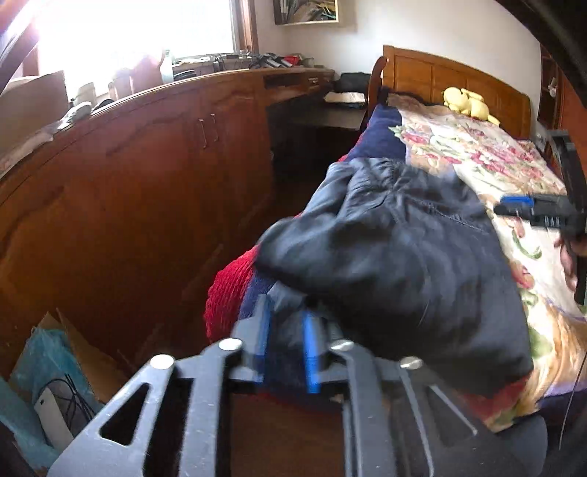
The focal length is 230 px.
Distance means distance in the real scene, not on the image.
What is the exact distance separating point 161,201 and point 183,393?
2.086 ft

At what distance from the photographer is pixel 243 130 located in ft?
2.658

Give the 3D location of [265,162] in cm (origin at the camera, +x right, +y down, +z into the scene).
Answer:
(-10.3, -41.0, 101.6)

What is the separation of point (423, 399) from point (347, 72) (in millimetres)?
2113

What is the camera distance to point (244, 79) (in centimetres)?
70.2

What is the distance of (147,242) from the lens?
1.839ft

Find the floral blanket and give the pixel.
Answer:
(477, 154)

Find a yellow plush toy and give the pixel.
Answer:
(470,105)

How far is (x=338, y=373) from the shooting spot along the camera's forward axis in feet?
0.215

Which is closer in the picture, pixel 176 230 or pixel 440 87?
pixel 176 230

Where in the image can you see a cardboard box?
(77, 350)

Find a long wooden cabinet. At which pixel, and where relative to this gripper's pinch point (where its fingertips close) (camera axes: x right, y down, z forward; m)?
(147, 165), offset (-0.374, -0.258, 0.364)

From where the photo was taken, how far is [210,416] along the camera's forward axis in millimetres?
44

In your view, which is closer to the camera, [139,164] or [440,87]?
[139,164]

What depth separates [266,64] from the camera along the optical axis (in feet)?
3.615

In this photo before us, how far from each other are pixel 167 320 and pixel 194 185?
467 mm

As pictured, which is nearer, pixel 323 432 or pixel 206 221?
pixel 323 432

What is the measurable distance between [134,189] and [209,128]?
33.0 cm

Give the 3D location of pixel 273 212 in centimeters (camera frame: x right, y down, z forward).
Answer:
(-7.0, -18.1, 111.7)

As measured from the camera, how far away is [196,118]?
1.922ft

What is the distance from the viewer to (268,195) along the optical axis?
1.116 m
